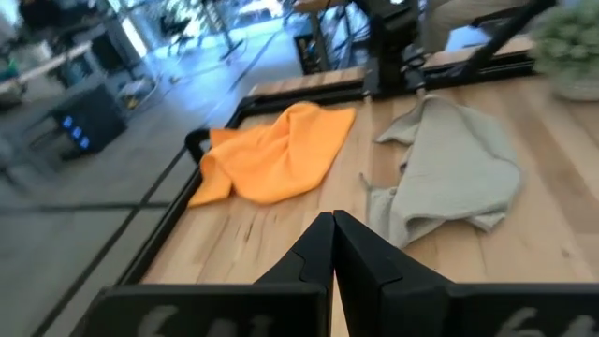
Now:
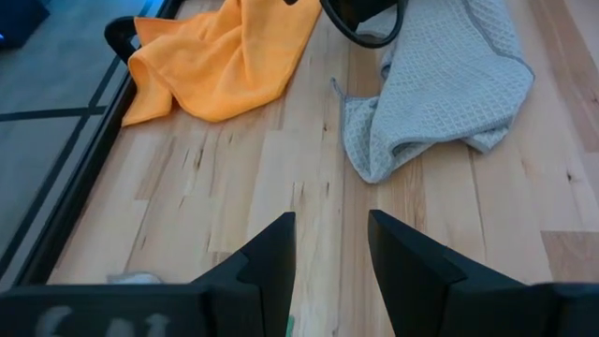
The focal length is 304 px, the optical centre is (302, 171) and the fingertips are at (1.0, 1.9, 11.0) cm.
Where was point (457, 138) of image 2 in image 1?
[461, 217]
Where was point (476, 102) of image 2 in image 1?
[477, 191]
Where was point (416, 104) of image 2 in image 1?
[428, 190]
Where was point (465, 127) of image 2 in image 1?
[468, 209]
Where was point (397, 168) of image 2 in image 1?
[412, 241]
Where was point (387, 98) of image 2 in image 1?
[404, 187]
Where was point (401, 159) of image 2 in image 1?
[416, 234]
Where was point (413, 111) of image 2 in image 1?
[424, 195]
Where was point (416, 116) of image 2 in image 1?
[427, 198]
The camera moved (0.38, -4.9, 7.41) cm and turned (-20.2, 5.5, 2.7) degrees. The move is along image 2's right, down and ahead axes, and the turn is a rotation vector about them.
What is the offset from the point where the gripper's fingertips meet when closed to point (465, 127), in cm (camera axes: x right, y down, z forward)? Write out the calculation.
Same point in image 1: (468, 209)
Lens distortion: small
Without the rotation = (468, 209) rotated by (20.2, -5.5, -2.7) degrees = (434, 94)
Shift in y = 94 - 127 = -33 px
Pixels from centre = 94 - 171 = -77 px
Depth = (focal length × move down - pixels from centre × move ahead) / shift = (304 × (-4.9) - (-77) × 7.41) / (-33) = (-1489.6 - (-570.57)) / (-33) = -919.03 / (-33) = 27.8 cm
Right of the camera = (x - centre x) × depth / focal length = (465 - 302) × 27.8 / 304 = 14.9 cm
Down from the camera = (y - centre y) × depth / focal length = (127 - 171) × 27.8 / 304 = -4.0 cm
Offset = (right, down, depth) - fingertips = (14.9, -4.0, 27.8) - (1.0, 1.9, 11.0) = (13.9, -5.9, 16.8) cm
Would the fingertips close on that exact spot? no
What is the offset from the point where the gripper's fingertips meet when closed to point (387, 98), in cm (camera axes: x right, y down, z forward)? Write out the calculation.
Same point in image 1: (404, 187)
Lens distortion: small
Without the rotation = (404, 187) rotated by (20.2, -5.5, -2.7) degrees = (374, 74)
Shift in y = 74 - 98 = -24 px
Pixels from centre = 74 - 171 = -97 px
Depth = (focal length × move down - pixels from centre × move ahead) / shift = (304 × (-4.9) - (-97) × 7.41) / (-24) = (-1489.6 - (-718.77)) / (-24) = -770.83 / (-24) = 32.1 cm
Right of the camera = (x - centre x) × depth / focal length = (387 - 302) × 32.1 / 304 = 9.0 cm
Down from the camera = (y - centre y) × depth / focal length = (98 - 171) × 32.1 / 304 = -7.7 cm
Offset = (right, down, depth) - fingertips = (9.0, -7.7, 32.1) - (1.0, 1.9, 11.0) = (8.0, -9.6, 21.1) cm
Would the fingertips close on that exact spot? no
